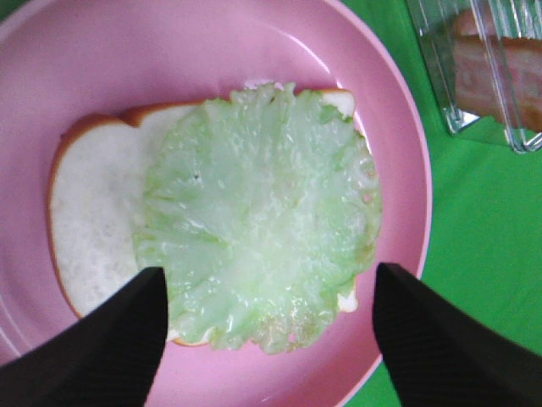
The green cloth near <484, 260> sits twenty-eight centimetres from the camera.
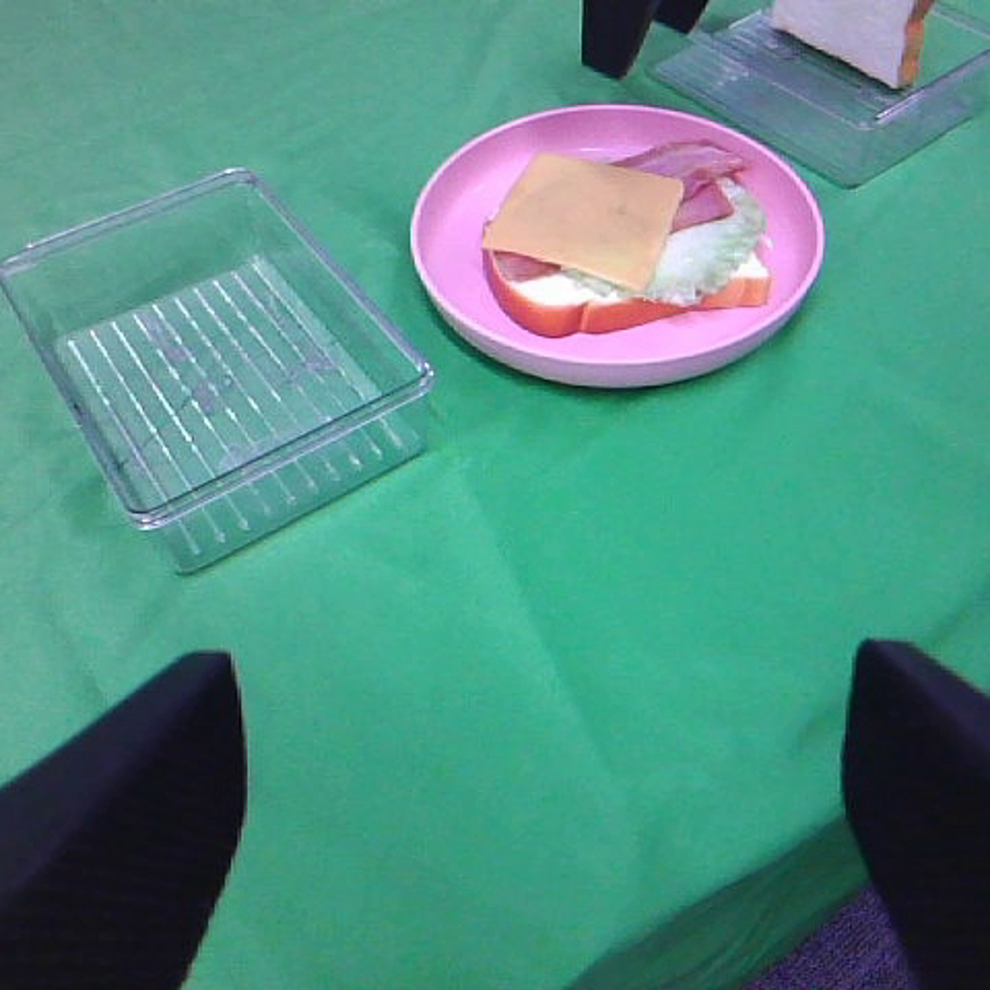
The green cloth near <541, 665> sits forty centimetres from the camera.
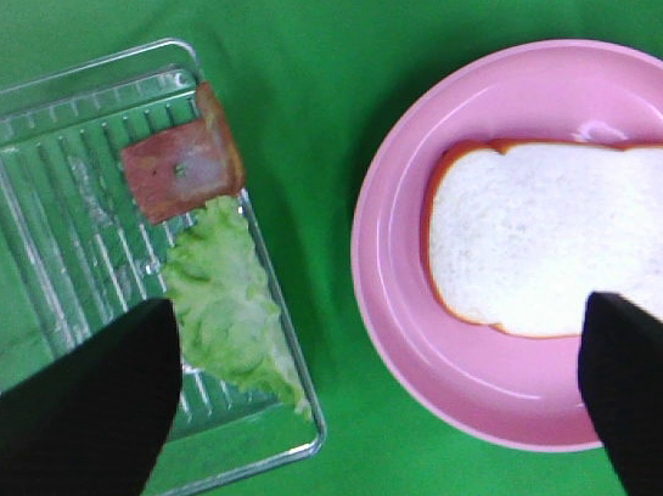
The green cloth near <322, 21> sits thirty-one centimetres from the camera.
